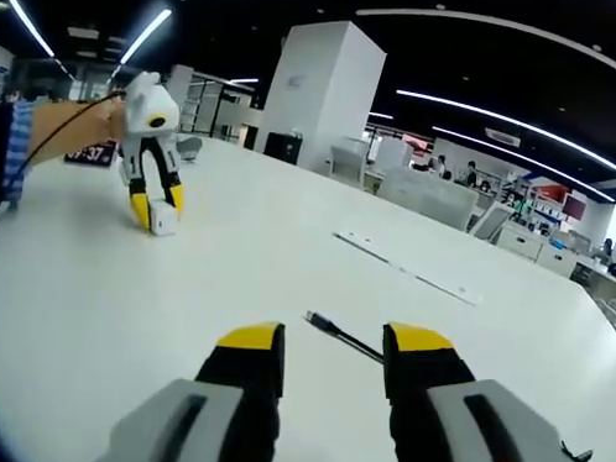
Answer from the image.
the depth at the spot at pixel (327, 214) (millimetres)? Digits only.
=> 634
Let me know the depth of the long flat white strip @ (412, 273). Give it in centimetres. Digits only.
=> 41.0
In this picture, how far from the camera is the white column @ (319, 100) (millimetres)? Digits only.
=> 2878
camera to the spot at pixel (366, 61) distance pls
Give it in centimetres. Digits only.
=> 303.0
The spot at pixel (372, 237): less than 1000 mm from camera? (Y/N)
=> Y.
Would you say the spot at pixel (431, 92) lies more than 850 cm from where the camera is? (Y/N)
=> N.
